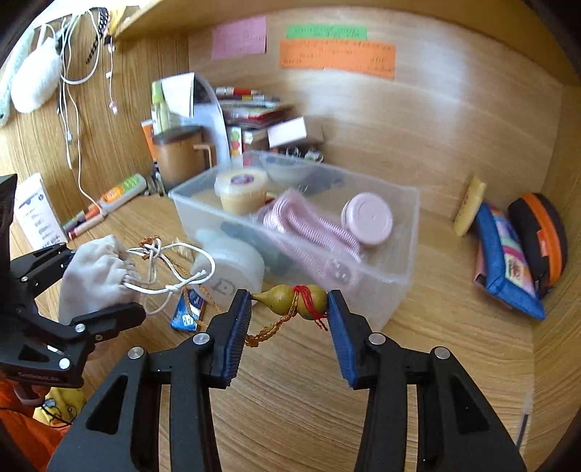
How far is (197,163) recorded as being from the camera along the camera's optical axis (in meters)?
0.347

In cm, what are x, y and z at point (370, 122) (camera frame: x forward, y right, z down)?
(32.0, 14.1, -19.9)

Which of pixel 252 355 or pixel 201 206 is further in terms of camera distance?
pixel 201 206

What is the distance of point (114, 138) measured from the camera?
329 millimetres

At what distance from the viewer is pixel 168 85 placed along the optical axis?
0.282 metres

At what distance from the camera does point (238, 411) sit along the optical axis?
0.431 feet

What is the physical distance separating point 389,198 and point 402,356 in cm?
23.7

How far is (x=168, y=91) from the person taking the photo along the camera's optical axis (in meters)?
0.292

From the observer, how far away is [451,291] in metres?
0.215

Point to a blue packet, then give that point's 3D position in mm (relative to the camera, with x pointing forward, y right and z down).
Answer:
(187, 316), at (188, -93, 71)

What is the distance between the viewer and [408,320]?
192 mm

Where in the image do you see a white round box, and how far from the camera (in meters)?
(232,272), 0.174 meters

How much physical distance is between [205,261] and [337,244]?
0.112 meters

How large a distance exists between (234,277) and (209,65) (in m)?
0.500

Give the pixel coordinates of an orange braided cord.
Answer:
[265,332]

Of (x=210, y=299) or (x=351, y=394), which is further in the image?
(x=210, y=299)

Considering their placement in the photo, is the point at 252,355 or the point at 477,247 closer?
the point at 252,355

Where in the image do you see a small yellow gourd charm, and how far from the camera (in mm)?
(289, 298), 113 mm

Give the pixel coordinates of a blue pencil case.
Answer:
[505,254]

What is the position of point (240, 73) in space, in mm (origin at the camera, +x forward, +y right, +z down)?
(368, -98, -351)

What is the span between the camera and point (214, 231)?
22.3 centimetres

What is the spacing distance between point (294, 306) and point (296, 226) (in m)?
0.102
